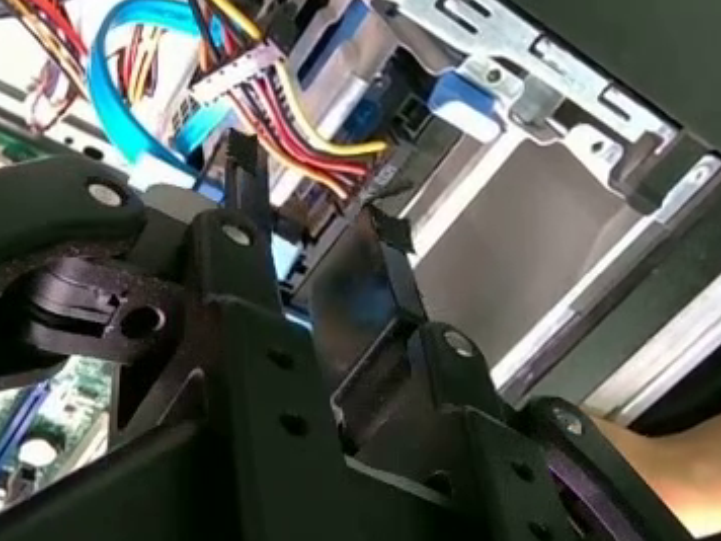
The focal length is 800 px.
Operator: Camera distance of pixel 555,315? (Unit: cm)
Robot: 22.9 cm.
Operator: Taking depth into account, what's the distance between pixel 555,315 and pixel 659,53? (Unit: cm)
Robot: 7.7 cm.
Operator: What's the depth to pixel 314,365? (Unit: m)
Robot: 0.094 m.
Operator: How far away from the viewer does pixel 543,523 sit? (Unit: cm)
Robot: 9.0 cm.
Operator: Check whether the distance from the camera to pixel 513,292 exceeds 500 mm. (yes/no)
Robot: No.
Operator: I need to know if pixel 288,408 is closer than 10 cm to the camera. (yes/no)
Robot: Yes.
